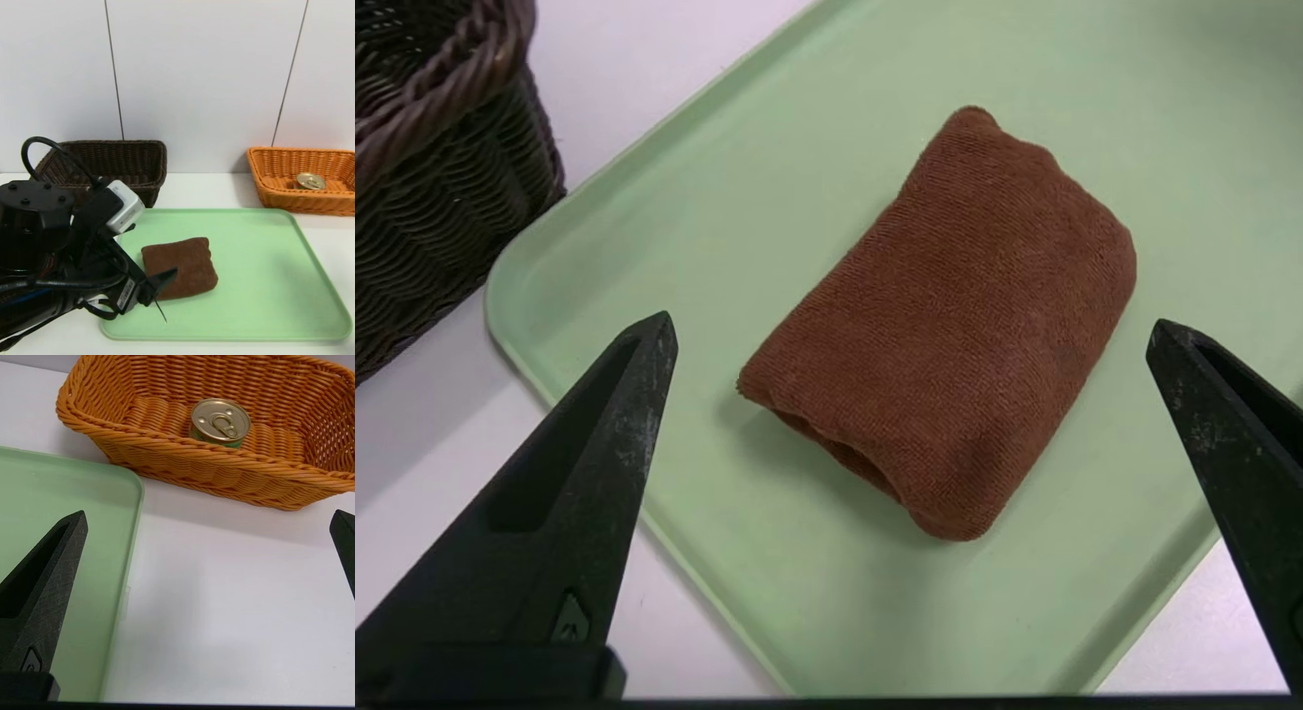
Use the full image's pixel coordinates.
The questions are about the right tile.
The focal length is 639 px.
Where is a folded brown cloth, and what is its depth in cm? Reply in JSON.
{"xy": [944, 324], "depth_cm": 17.8}
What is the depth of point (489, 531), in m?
0.073
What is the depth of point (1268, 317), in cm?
22.8
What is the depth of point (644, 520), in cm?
22.0
